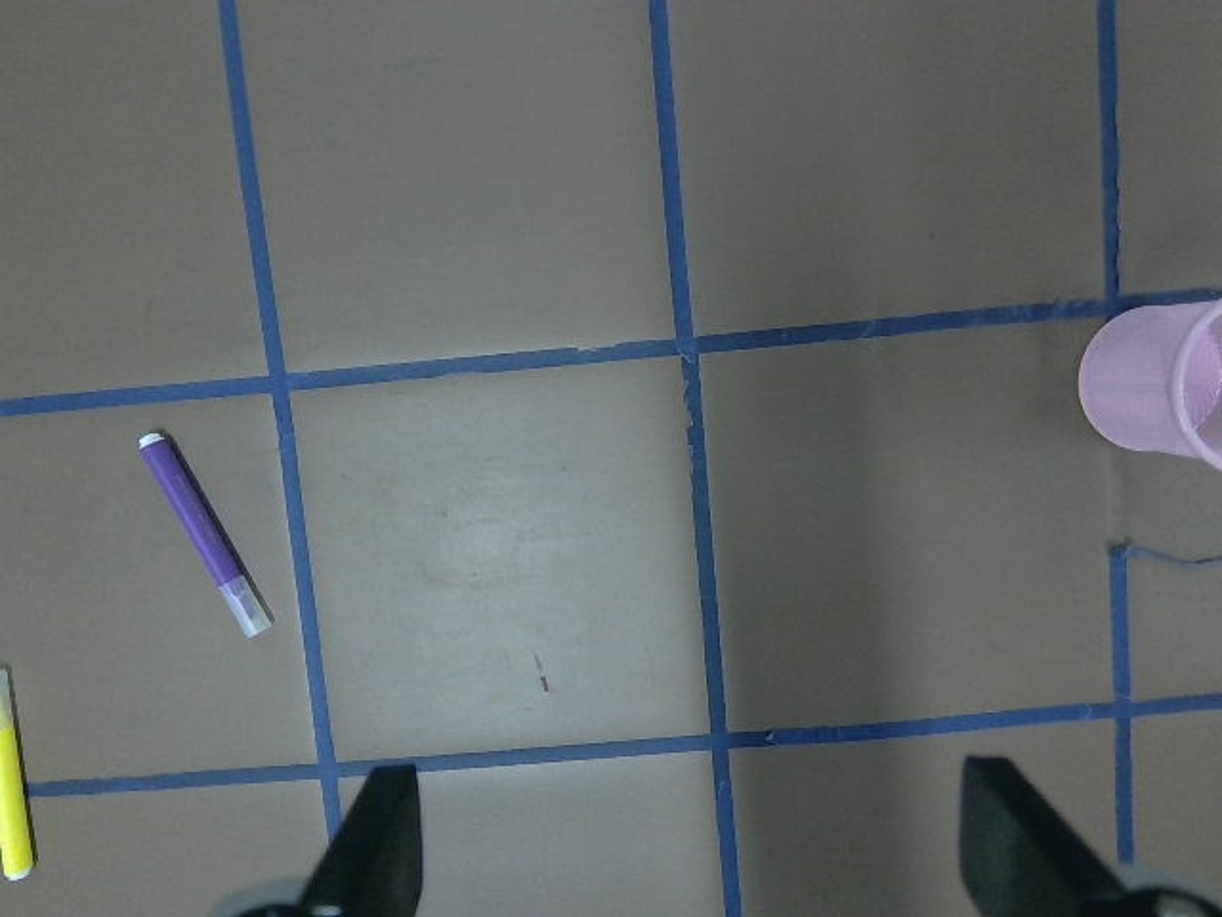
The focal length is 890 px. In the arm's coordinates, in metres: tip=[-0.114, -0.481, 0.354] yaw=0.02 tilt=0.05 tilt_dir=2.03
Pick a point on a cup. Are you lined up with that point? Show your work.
Cup: pixel (1158, 383)
Going straight down, the gripper lands at: (655, 515)
Error right in the picture ≈ 0.239 m
Error up in the picture ≈ 0.072 m
Picture right, in the arm's axes = (cos(yaw), sin(yaw)) = (cos(0.02), sin(0.02)) = (1.000, 0.020)
Picture up, in the arm's axes = (-sin(yaw), cos(yaw)) = (-0.020, 1.000)
Move = error right · picture right + error up · picture up = 0.239 · (1.000, 0.020) + 0.072 · (-0.020, 1.000) = (0.238, 0.077) m
Goal = tip + move = (-0.114, -0.481) + (0.238, 0.077) = (0.124, -0.404) m
Distance to move = √(0.238² + 0.077²) = 0.250 m
Lined up (within 0.02 m)? 0.250 ≥ 0.02, so no
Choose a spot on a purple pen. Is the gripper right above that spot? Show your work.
Purple pen: pixel (203, 533)
Going straight down, the gripper lands at: (655, 515)
Error right in the picture ≈ -0.268 m
Error up in the picture ≈ -0.007 m
Picture right, in the arm's axes = (cos(yaw), sin(yaw)) = (cos(0.02), sin(0.02)) = (1.000, 0.020)
Picture up, in the arm's axes = (-sin(yaw), cos(yaw)) = (-0.020, 1.000)
Move = error right · picture right + error up · picture up = -0.268 · (1.000, 0.020) + (-0.007) · (-0.020, 1.000) = (-0.268, -0.012) m
Goal = tip + move = (-0.114, -0.481) + (-0.268, -0.012) = (-0.382, -0.493) m
Distance to move = √((-0.268)² + (-0.012)²) = 0.268 m
Lined up (within 0.02 m)? 0.268 ≥ 0.02, so no
